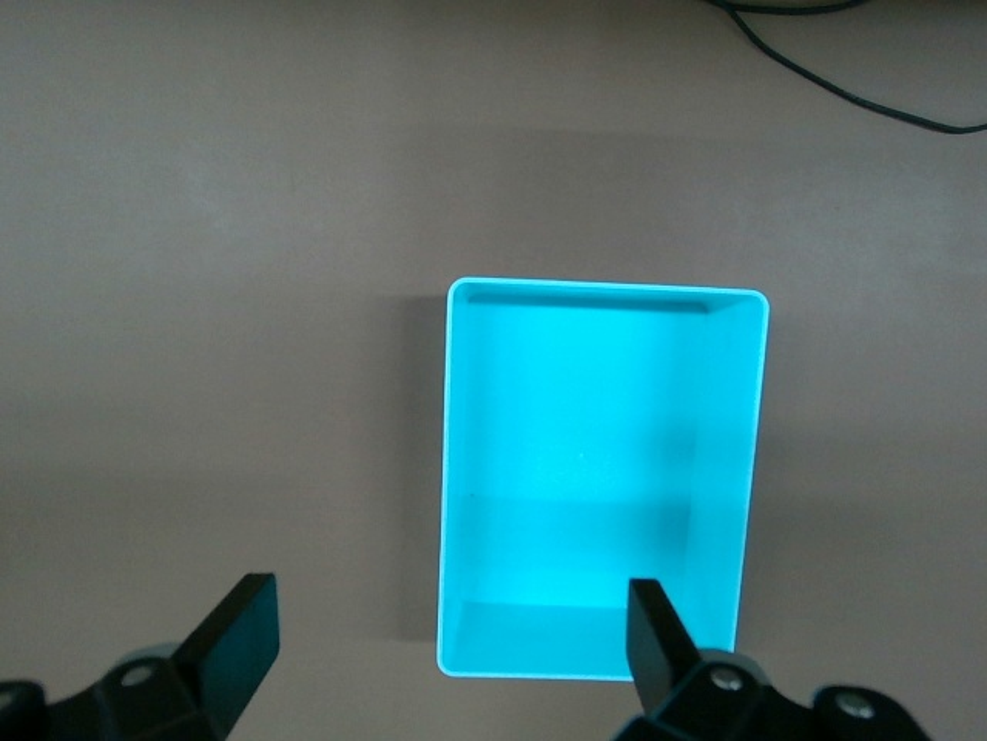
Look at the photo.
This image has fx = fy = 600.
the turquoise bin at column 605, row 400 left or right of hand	right
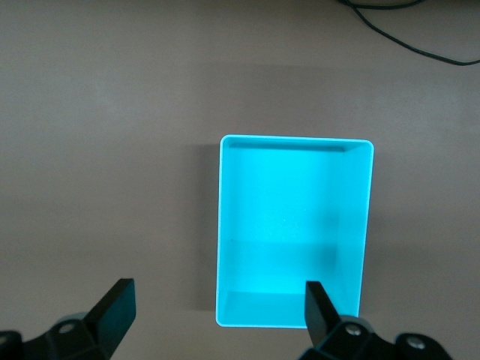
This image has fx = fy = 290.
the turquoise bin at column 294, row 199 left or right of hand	right
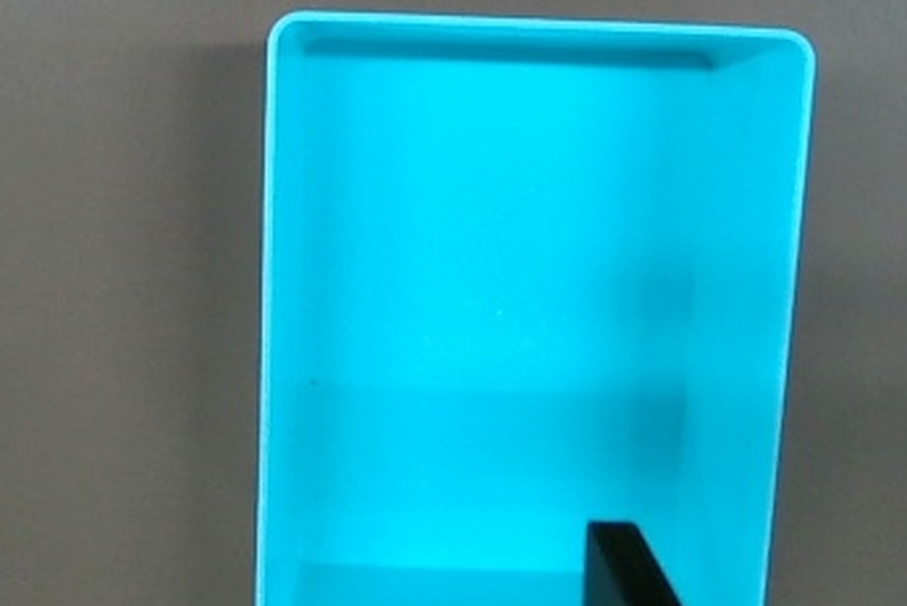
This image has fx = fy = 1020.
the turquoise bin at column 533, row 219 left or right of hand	right
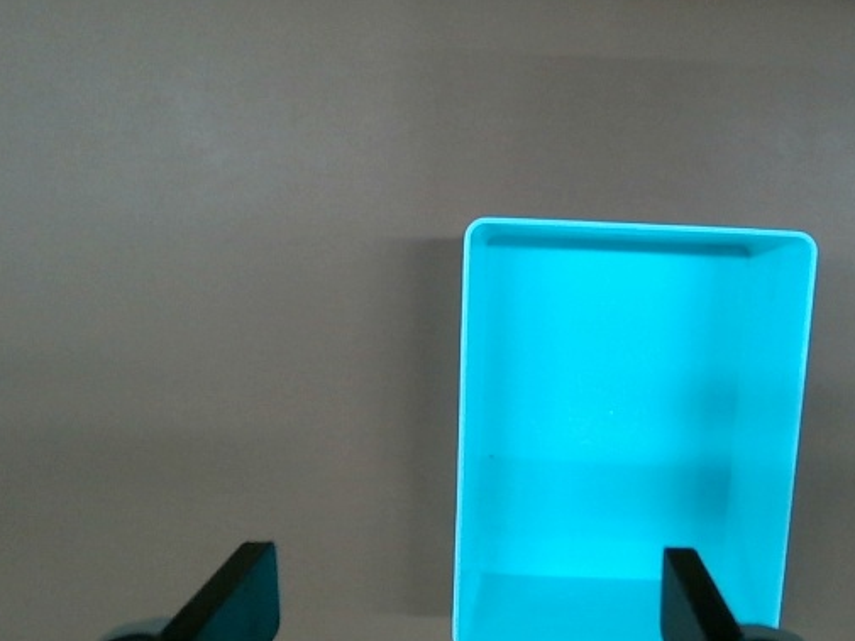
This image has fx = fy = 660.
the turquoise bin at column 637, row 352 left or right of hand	right
